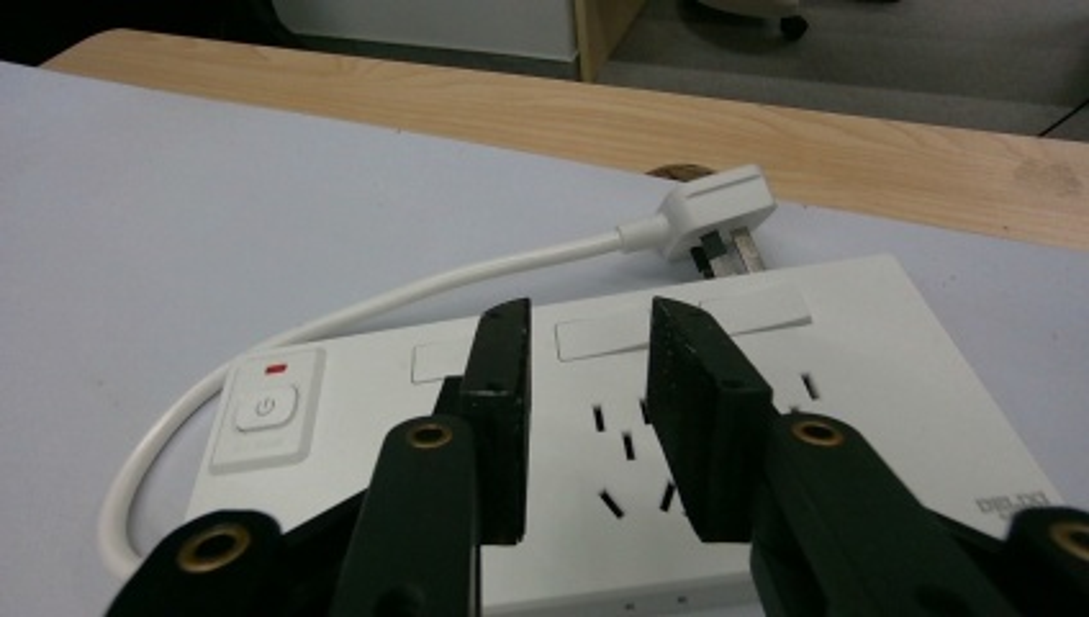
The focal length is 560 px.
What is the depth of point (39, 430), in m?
0.20
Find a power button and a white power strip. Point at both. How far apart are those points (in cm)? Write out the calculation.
Power button: pixel (265, 407), depth ≈ 16.3 cm
White power strip: pixel (833, 327), depth ≈ 15.8 cm
Gap across the image ≈ 16.5 cm
Depth gap = 16.3 - 15.8 = 0.5 cm
Distance = √(gap across the image² + depth gap²) = √(16.5² + 0.5²) = 16.5 cm
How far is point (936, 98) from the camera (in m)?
1.25
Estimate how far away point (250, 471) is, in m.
0.15
